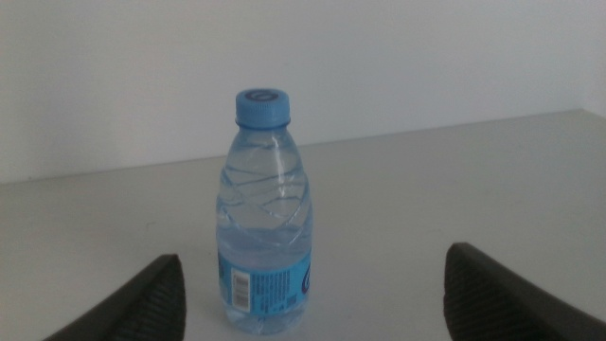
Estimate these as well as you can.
Lining my fingers up with the bottle at (263, 218) takes a sideways move of 0.029 metres left.
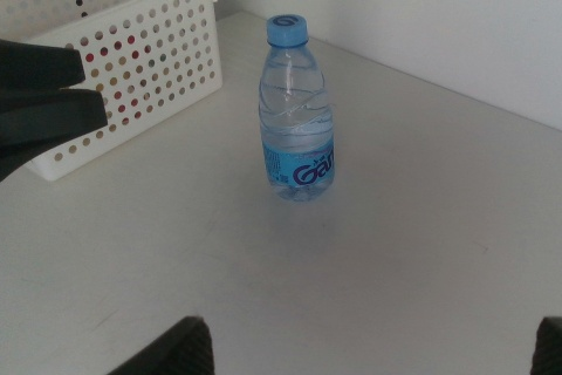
Lining my fingers up with the bottle at (296, 111) takes a sideways move of 0.050 metres left.
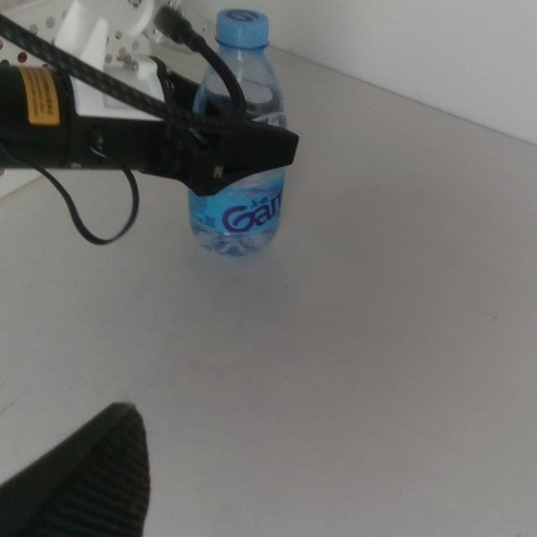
Lining my fingers up with the bottle at (242, 214) takes a sideways move of 0.061 metres left.
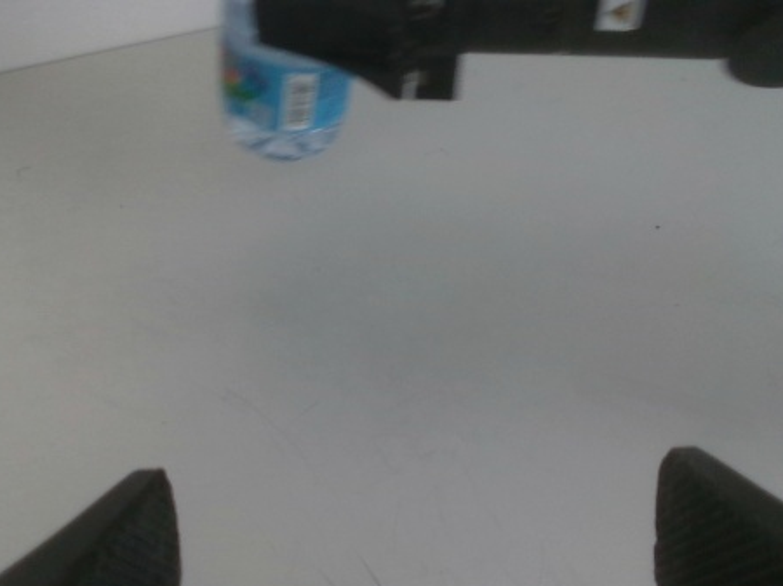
Lining my fingers up with the held bottle at (281, 87) takes a sideways move of 0.056 metres left.
